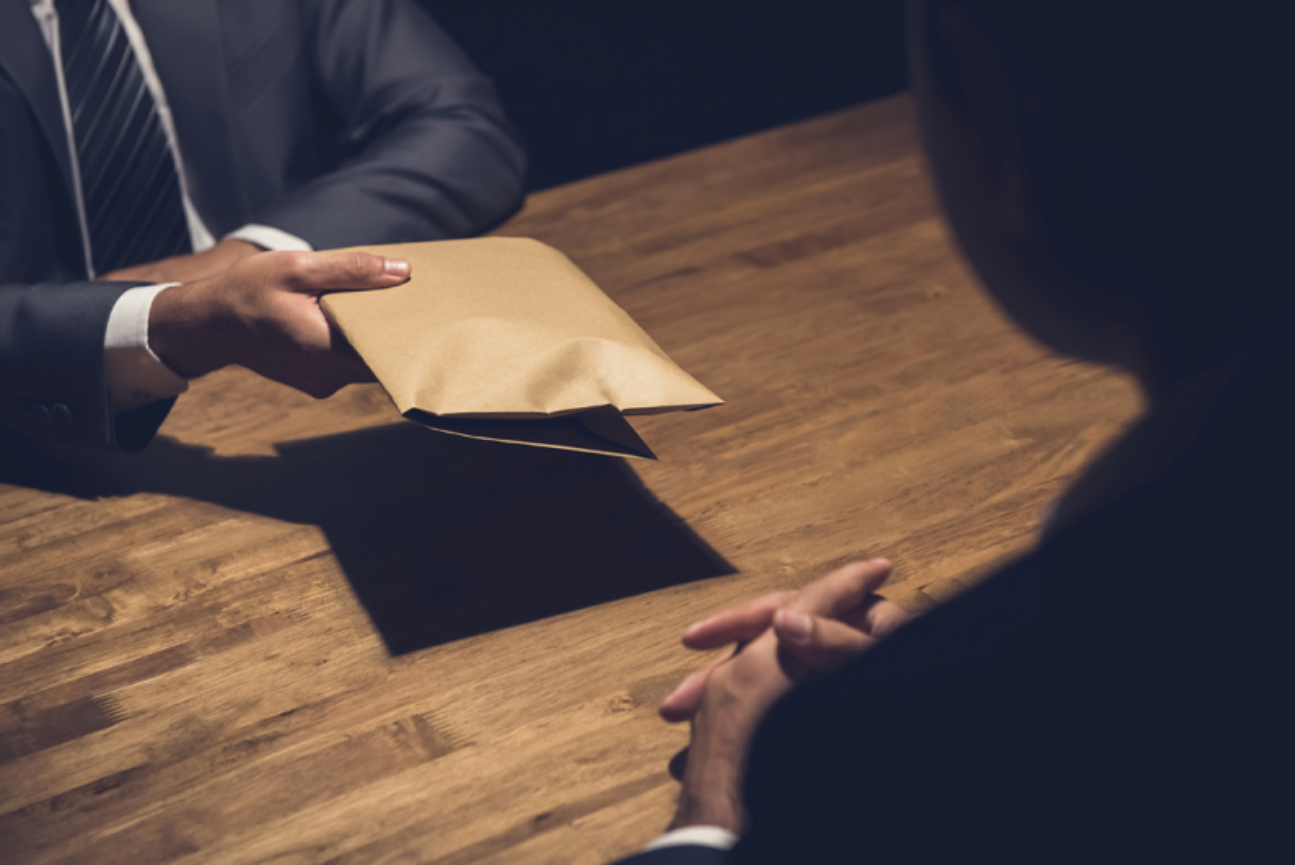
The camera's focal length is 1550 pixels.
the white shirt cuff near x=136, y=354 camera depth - 989 mm
